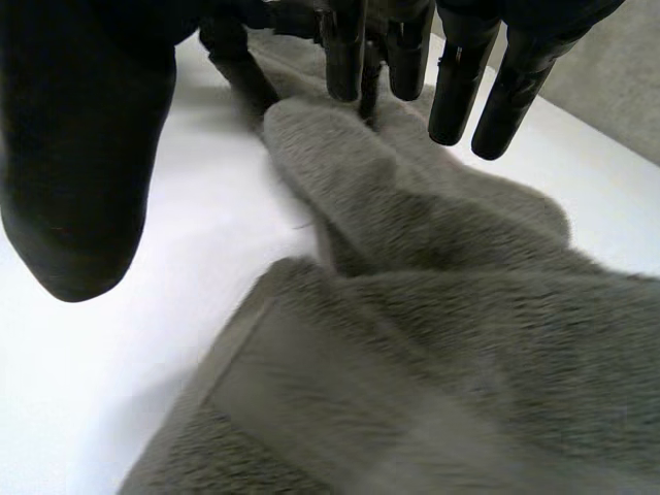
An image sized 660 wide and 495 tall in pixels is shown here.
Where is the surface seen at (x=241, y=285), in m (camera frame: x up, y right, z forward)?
(-0.035, -0.071, 0.343)

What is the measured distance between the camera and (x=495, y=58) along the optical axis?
0.713 m

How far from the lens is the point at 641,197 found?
50.8 centimetres

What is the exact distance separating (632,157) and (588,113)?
3.81 inches

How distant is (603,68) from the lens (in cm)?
60.4

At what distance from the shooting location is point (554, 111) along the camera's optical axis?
64.4 cm

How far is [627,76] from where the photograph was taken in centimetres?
58.7

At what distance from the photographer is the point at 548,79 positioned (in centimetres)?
66.1

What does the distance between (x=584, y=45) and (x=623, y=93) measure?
9.3cm

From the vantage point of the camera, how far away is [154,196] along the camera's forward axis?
387 mm

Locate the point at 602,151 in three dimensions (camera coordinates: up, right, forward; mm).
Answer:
(134, 399, 581)

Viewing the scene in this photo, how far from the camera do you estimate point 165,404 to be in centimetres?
27.8

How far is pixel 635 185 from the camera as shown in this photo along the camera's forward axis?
0.528 meters

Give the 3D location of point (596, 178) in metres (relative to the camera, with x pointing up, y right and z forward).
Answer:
(0.083, 0.346, 0.515)
